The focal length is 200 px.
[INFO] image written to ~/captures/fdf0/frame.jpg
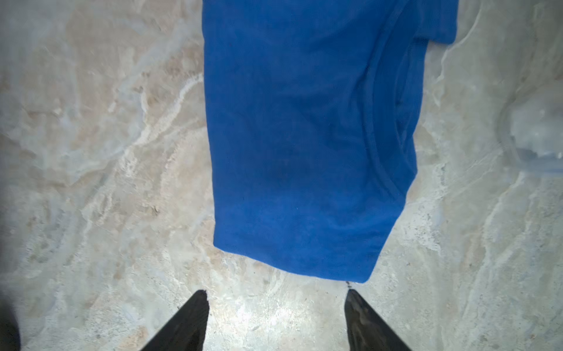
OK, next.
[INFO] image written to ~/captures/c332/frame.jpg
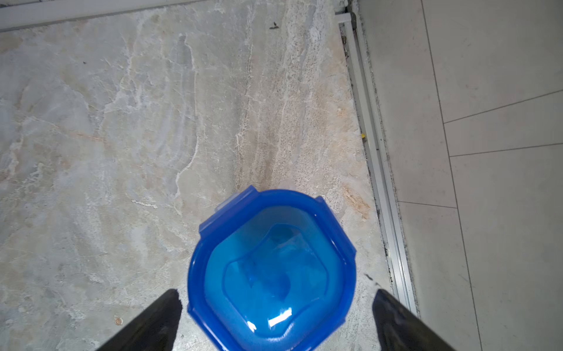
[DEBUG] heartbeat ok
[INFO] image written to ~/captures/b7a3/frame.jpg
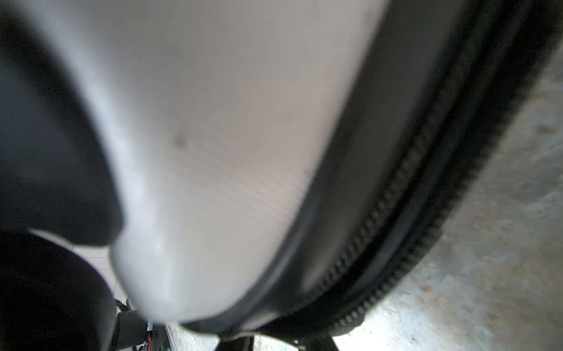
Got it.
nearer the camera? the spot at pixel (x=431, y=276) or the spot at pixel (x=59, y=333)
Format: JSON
{"result": "spot at pixel (x=59, y=333)"}

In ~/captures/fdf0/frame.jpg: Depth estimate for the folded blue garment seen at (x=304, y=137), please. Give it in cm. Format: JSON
{"result_cm": 16.6}

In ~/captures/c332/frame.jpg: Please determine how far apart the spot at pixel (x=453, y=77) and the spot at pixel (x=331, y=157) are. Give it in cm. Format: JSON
{"result_cm": 14.5}

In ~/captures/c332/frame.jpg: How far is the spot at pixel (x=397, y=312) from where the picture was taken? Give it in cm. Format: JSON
{"result_cm": 7.4}

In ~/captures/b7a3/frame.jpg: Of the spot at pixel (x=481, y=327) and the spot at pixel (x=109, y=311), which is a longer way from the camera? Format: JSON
{"result": "spot at pixel (x=481, y=327)"}

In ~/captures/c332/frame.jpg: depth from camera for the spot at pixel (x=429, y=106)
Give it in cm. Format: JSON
{"result_cm": 24.2}

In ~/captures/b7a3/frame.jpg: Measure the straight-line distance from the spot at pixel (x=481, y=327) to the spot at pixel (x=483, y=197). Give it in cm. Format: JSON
{"result_cm": 6.1}

